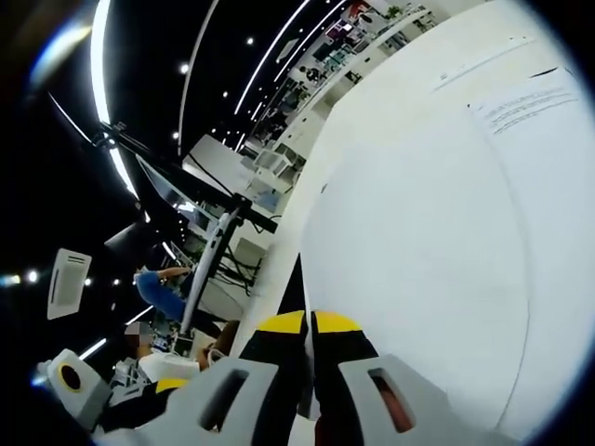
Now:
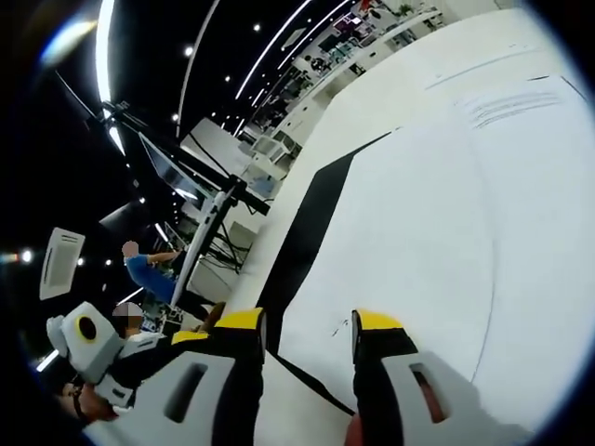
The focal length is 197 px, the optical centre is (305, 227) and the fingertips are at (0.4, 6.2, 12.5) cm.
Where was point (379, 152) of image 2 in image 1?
[386, 159]
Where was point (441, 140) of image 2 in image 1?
[455, 146]
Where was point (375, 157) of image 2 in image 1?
[382, 165]
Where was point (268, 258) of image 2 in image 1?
[279, 281]
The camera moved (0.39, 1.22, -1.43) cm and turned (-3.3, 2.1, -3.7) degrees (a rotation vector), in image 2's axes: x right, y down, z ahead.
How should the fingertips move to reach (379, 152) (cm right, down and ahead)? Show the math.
Same point in image 1: (386, 159)
Lens distortion: small
With the camera's turn undone = (386, 159) rotated by (3.3, -2.1, 3.7) degrees = (384, 152)
Disparity in x = 384 - 379 = 5 px, too small to triangulate
Estimated depth ≈ 23.5 cm
Right of the camera ≈ 9.9 cm
Down from the camera ≈ -9.9 cm
From the fingertips = (right, down, depth) - fingertips = (9.9, -9.9, 23.5) - (0.4, 6.2, 12.5) = (9.5, -16.1, 11.0) cm
If I closed now, would that point be between the fingertips? no
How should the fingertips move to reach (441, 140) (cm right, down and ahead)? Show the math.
Same point in image 1: (455, 146)
Lens distortion: too large to triangulate
Estimated depth ≈ 14.8 cm
Right of the camera ≈ 13.6 cm
Down from the camera ≈ -8.7 cm
From the fingertips = (right, down, depth) - fingertips = (13.6, -8.7, 14.8) - (0.4, 6.2, 12.5) = (13.2, -14.9, 2.3) cm
If I closed now, would that point be between the fingertips? no
